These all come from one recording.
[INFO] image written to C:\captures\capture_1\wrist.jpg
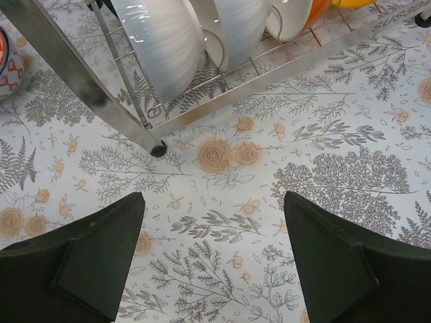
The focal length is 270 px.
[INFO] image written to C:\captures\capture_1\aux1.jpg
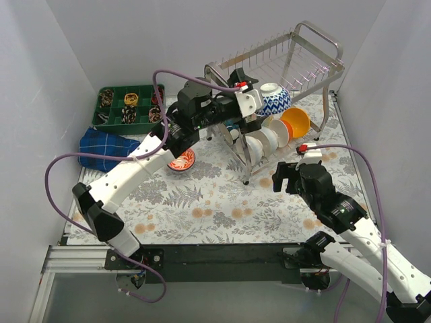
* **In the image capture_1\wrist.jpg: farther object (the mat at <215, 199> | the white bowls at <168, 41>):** mat
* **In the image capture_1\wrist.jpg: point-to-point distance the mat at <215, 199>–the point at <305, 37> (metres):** 0.25
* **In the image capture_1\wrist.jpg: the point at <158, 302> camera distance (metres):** 0.31
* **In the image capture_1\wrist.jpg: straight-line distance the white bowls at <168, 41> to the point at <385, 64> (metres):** 0.28
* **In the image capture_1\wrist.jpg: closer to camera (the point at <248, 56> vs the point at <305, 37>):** point at <248, 56>
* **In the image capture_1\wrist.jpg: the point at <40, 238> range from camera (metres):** 0.08
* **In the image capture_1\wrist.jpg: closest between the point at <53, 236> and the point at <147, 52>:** point at <53, 236>
